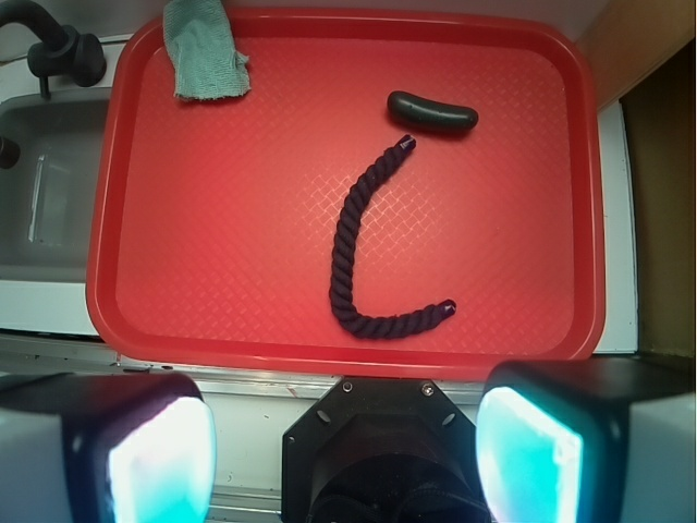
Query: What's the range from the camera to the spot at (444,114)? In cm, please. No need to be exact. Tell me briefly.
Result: It's about 29 cm away.
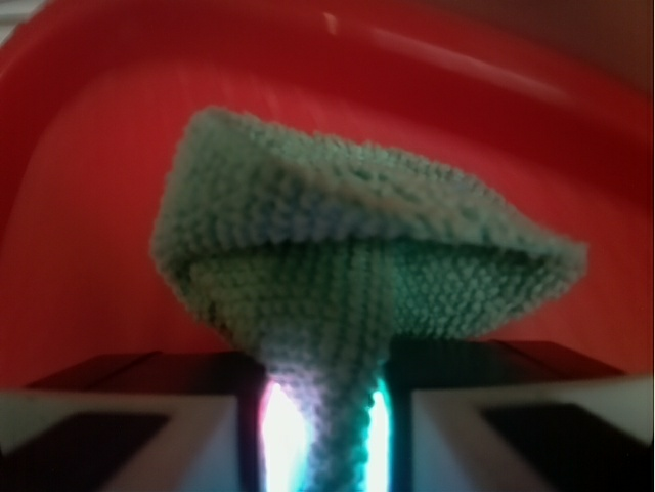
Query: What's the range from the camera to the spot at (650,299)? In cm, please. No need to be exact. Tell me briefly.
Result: It's about 10 cm away.
